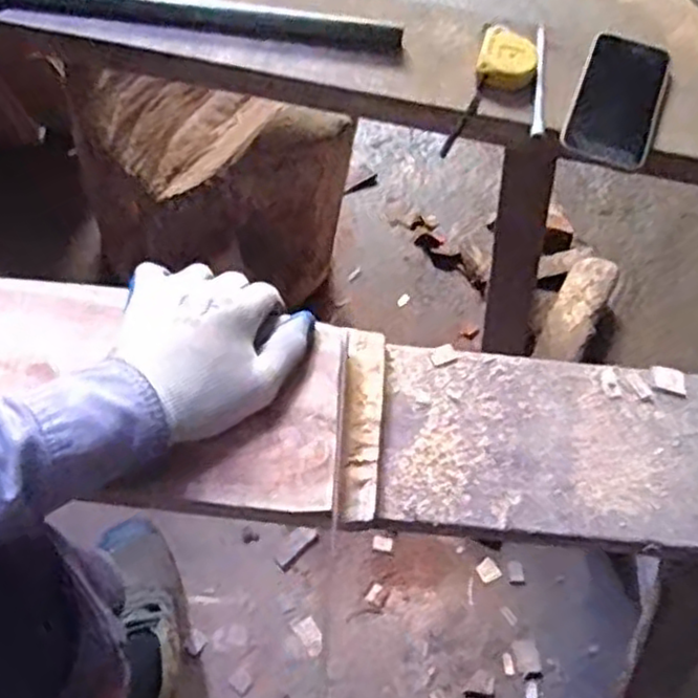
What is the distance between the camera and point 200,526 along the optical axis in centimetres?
91.5

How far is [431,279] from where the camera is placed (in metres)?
1.169

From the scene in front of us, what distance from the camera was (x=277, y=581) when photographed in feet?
2.958

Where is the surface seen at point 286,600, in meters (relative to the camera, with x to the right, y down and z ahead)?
(-0.077, 0.308, 0.892)

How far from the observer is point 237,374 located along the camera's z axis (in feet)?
1.423

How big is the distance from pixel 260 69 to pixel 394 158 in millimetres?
652

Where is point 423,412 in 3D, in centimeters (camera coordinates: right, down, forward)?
(5.2, 4.4, 50.4)

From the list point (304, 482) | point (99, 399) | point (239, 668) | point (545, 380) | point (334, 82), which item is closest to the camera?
point (99, 399)

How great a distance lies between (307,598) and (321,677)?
91 mm

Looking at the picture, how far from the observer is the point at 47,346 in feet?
1.579

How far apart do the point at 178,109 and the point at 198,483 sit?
604 mm

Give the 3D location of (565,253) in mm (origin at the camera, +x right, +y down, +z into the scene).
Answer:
(350, -155, 1175)

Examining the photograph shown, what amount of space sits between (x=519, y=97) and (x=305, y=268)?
0.414m

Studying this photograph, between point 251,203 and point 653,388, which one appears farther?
point 251,203

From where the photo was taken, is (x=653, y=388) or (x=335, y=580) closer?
(x=653, y=388)

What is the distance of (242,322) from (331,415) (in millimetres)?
82

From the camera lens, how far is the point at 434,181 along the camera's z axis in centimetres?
127.5

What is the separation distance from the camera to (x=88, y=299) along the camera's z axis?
1.627ft

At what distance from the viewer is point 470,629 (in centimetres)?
88.8

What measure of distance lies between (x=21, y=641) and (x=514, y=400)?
378mm

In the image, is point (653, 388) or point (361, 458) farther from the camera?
point (653, 388)

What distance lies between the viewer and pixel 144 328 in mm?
455

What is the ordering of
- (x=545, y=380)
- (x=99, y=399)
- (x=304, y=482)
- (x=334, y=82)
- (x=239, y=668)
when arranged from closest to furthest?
1. (x=99, y=399)
2. (x=304, y=482)
3. (x=545, y=380)
4. (x=334, y=82)
5. (x=239, y=668)
